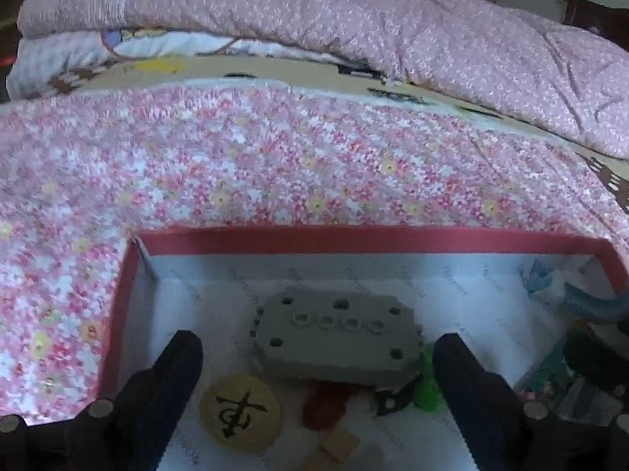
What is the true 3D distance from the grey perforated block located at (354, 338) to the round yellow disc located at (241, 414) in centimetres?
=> Around 5 cm.
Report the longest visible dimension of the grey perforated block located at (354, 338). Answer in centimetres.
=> Around 7 cm.
